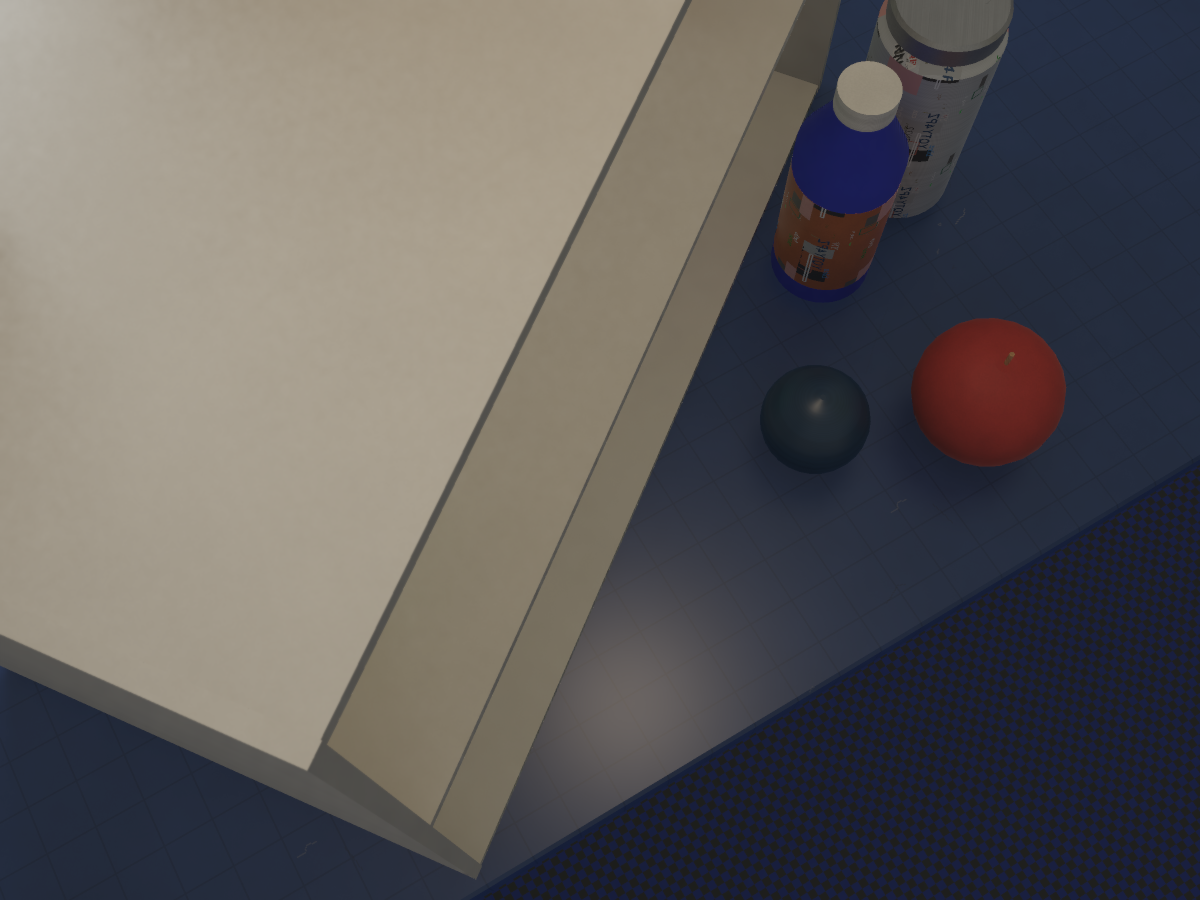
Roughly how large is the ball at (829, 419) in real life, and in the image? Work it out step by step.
Physical span: about 5.5 cm
Edges: (760, 419), (870, 419)
Span in pixels = 870 - 760 = 110 px
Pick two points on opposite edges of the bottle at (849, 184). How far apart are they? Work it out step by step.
Physical span: about 5.4 cm
Edges: (791, 163), (893, 200)
Span in pixels = sqrt((893 - 791)^2 + (200 - 163)^2) = 109 px
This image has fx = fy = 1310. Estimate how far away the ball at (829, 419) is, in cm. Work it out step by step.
Depth = focal length * physical span / span in pixels = 1310 * 5.5 / 110 = 65.5 cm
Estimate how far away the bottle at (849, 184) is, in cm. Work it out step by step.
Depth = focal length * physical span / span in pixels = 1310 * 5.4 / 109 = 64.9 cm
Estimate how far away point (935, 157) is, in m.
0.698
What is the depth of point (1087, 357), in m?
0.725
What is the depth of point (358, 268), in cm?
32.6
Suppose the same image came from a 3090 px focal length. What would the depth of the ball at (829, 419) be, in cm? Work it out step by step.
Depth = focal length * physical span / span in pixels = 3090 * 5.5 / 110 = 154.5 cm
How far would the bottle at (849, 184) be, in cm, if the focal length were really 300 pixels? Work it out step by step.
Depth = focal length * physical span / span in pixels = 300 * 5.4 / 109 = 14.9 cm
